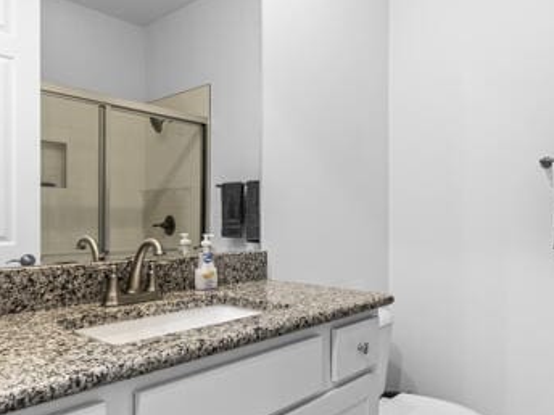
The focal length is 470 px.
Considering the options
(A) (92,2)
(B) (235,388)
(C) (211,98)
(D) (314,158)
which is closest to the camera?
(B) (235,388)

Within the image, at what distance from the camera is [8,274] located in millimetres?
1215

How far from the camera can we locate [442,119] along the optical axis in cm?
206

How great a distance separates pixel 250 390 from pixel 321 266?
3.41 ft

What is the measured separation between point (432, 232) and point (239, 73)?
110 cm

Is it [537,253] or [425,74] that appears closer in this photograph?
[537,253]

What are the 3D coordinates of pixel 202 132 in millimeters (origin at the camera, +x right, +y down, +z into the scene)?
(-237, -247, 1619)

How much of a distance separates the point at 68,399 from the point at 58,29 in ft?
3.13

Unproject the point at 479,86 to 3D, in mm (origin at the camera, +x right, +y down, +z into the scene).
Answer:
(875, -526, 1931)

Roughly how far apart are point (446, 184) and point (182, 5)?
128cm

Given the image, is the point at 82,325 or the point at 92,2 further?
the point at 92,2

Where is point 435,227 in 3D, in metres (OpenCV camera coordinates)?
(0.73, 0.09, 2.08)

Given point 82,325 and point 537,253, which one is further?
point 537,253

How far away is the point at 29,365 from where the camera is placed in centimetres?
80

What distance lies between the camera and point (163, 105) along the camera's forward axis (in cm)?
153

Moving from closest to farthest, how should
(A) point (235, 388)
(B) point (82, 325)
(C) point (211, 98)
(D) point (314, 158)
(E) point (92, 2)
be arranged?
(A) point (235, 388)
(B) point (82, 325)
(E) point (92, 2)
(C) point (211, 98)
(D) point (314, 158)

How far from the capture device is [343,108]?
2.08 metres

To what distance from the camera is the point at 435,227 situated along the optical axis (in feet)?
6.83

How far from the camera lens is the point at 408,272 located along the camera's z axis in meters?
2.19

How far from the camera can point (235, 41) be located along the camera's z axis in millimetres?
1725

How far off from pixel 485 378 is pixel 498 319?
0.89 ft

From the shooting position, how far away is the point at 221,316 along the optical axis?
1367mm

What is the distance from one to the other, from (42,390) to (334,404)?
0.71 meters
